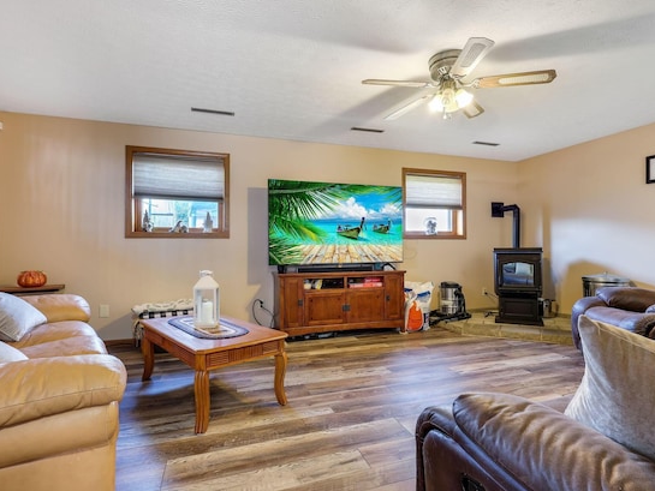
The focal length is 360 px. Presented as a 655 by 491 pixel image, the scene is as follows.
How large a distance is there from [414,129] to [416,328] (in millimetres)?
2424

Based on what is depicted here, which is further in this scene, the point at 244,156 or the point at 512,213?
the point at 512,213

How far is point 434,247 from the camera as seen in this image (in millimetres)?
5227

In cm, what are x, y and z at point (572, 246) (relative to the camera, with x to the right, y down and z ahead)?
(332, 2, 476)

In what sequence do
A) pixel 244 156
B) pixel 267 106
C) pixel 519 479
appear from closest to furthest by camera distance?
1. pixel 519 479
2. pixel 267 106
3. pixel 244 156

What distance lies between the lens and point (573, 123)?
3845 millimetres

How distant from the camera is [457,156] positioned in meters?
5.33

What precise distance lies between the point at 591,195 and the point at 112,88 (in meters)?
5.38

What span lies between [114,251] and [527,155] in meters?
5.57

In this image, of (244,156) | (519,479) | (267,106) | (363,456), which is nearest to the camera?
(519,479)

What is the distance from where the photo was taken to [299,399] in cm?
255

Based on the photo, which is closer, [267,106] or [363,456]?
[363,456]

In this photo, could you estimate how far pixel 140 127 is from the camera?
13.3 feet

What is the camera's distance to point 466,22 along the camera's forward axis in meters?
2.10

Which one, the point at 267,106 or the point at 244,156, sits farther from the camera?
the point at 244,156

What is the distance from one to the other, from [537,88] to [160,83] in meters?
3.11

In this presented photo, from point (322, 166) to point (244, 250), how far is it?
147cm

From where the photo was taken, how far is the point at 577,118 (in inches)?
145

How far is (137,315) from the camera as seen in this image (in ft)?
12.0

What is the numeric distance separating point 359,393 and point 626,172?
4.04m

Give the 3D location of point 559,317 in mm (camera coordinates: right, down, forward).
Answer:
(3119, 969, 4732)

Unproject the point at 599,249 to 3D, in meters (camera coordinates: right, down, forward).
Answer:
(3.41, 0.05, 4.40)

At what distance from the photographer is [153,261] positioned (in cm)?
409
